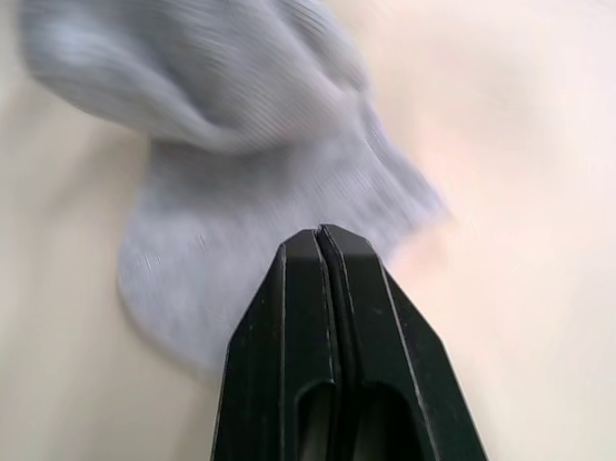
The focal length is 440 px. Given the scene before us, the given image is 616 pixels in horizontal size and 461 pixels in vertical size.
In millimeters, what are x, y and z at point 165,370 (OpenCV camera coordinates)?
(-35, 34, 107)

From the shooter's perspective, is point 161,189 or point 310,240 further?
point 161,189

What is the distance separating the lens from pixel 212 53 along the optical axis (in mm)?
89

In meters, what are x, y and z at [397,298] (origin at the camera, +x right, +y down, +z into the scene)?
(0.014, 0.010, 0.069)

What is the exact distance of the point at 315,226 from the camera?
12.1 centimetres

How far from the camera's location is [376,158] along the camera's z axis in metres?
0.138

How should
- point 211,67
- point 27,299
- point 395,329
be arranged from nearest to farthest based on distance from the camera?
1. point 395,329
2. point 211,67
3. point 27,299

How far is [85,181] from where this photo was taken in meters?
0.144

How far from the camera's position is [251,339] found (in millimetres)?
63

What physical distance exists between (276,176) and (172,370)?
0.198 feet

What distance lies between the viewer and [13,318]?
0.396ft

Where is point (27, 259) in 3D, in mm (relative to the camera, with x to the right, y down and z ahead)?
(-86, 9, 131)

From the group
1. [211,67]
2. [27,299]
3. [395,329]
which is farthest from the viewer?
[27,299]

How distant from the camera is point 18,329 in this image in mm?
119

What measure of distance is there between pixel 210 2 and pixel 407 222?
0.079m

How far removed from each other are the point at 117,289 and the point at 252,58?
7.1cm

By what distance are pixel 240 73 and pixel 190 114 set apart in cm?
1.6

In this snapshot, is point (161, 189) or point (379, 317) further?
point (161, 189)

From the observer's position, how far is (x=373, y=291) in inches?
2.68

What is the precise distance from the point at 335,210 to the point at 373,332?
2.64 inches

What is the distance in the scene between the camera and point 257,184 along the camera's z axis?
128 mm

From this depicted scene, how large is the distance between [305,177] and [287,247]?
2.11 inches

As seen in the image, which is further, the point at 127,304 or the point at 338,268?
the point at 127,304
